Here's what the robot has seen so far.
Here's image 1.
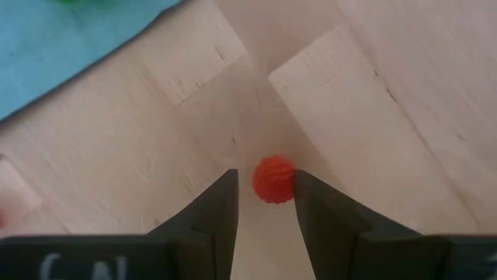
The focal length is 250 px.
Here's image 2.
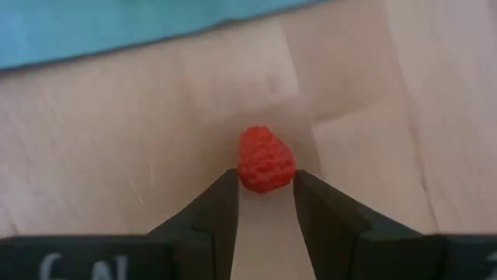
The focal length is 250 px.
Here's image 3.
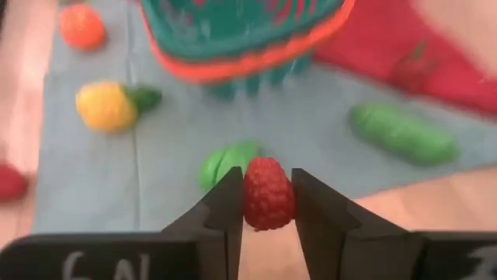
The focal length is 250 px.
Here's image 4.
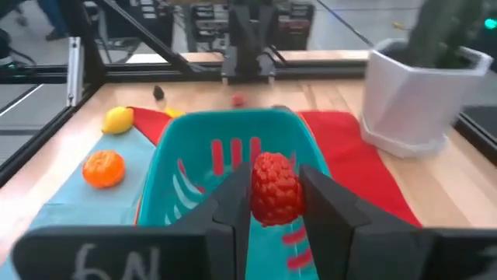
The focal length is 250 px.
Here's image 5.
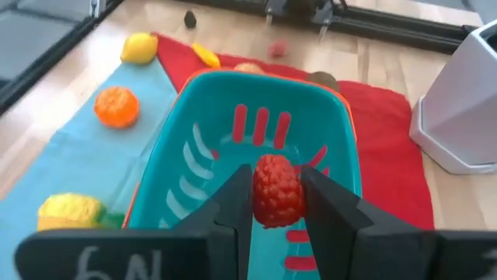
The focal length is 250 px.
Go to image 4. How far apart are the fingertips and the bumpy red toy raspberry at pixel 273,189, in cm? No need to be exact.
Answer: approximately 1 cm
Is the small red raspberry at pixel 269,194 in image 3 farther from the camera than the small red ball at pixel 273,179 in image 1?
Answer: no
